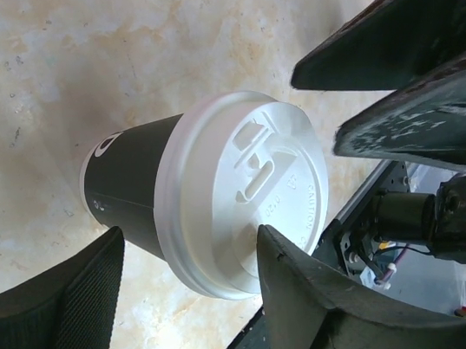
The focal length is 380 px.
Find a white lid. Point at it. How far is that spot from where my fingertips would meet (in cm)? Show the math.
Where the fingertips would meet: at (190, 235), depth ≈ 14.9 cm
White lid: at (241, 177), depth ≈ 13.9 cm
Ahead = object depth - fingertip depth = 13.9 - 14.9 = -1.0 cm
Right of the fingertips ≈ 1.9 cm
Down from the fingertips ≈ -2.2 cm
Total distance = √(ahead² + right² + down²) = √((-1.0)² + 1.9² + (-2.2)²) = 3.1 cm
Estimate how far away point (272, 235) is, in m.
0.131
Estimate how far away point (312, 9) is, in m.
0.374
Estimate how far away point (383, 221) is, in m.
0.450
